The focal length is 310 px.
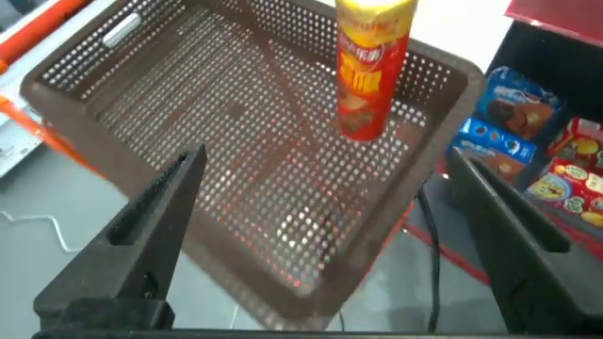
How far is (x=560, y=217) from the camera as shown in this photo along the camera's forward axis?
0.611 meters

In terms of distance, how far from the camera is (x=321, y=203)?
38.2cm
